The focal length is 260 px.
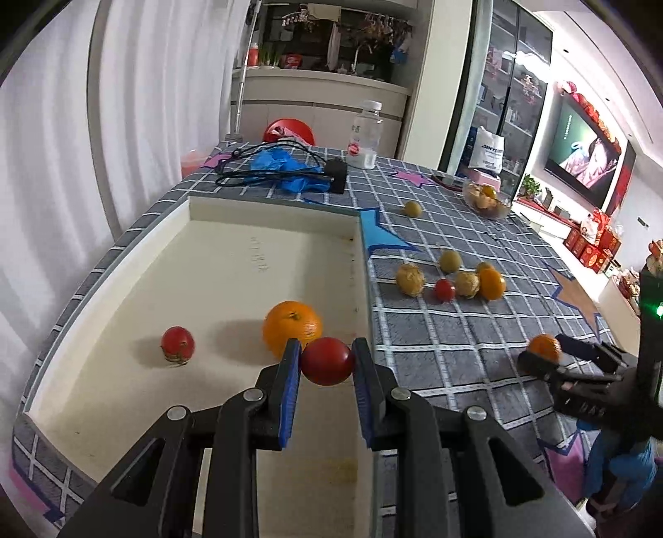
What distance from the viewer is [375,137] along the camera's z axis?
1.599ft

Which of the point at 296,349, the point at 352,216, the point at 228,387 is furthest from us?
the point at 352,216

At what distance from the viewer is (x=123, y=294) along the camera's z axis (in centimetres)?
17.2

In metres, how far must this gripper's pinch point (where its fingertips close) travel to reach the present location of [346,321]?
0.069

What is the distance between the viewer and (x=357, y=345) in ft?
0.351

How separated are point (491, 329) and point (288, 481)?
0.728 feet

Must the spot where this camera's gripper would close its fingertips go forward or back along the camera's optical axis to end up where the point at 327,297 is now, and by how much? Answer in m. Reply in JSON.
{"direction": "forward", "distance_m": 0.083}

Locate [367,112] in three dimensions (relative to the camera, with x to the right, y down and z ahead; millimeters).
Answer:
(92, -371, 460)

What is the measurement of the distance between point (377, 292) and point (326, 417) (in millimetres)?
126

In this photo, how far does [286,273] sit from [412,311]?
11.8 centimetres

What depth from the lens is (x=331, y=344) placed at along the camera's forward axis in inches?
4.20

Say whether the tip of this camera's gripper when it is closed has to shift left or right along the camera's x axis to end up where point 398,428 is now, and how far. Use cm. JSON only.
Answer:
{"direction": "right", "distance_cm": 2.1}

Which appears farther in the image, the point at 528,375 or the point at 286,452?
the point at 528,375

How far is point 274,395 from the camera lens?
0.076 meters

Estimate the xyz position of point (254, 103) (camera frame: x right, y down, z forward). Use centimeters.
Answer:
(-43.8, -111.3, 125.1)

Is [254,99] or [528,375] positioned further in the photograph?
[254,99]

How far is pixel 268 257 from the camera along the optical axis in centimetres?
24.2

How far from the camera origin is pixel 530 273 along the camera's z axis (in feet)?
1.016

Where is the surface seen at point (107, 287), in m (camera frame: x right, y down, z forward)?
(-0.175, 0.004, 0.150)

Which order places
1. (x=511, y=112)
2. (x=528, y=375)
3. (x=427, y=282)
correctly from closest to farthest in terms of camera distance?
1. (x=528, y=375)
2. (x=427, y=282)
3. (x=511, y=112)

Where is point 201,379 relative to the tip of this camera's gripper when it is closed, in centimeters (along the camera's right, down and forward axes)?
(-7.9, 2.7, 1.0)

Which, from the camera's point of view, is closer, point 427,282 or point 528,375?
point 528,375

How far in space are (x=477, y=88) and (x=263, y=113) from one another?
139.6 centimetres

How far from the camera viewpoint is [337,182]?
378mm

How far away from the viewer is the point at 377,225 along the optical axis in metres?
0.326

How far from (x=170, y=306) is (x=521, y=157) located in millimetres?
2721

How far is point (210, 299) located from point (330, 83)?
159.6cm
